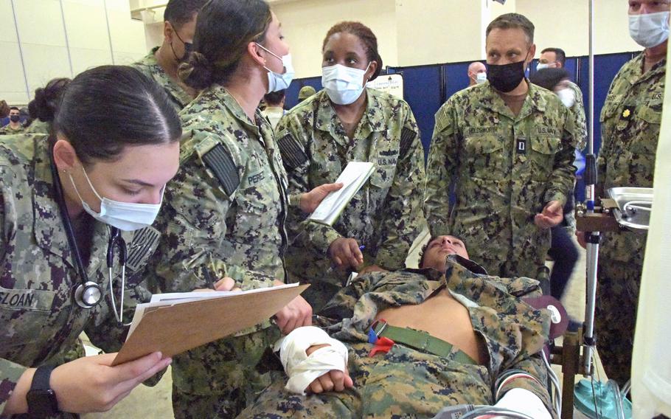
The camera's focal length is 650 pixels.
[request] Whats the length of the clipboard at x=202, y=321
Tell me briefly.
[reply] Measured along its longest side, the clipboard at x=202, y=321 is about 11.8 inches.
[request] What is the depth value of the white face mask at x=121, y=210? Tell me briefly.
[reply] The estimated depth of the white face mask at x=121, y=210 from the camera is 40.2 inches.
